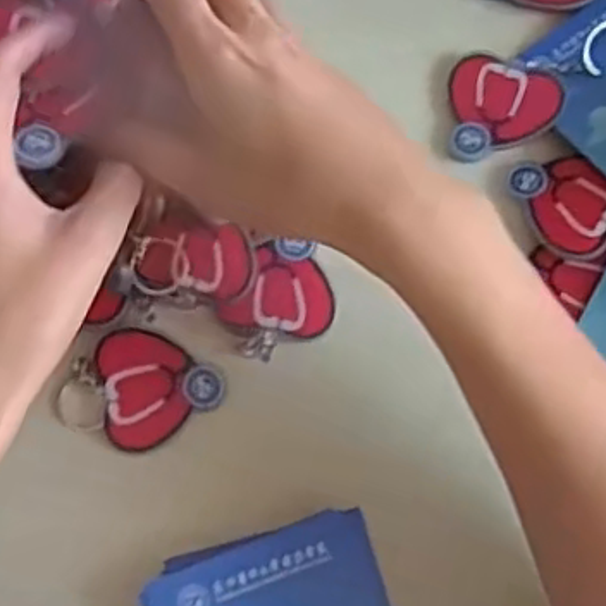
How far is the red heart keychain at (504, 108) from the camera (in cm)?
44.5
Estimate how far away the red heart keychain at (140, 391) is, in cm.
40.7
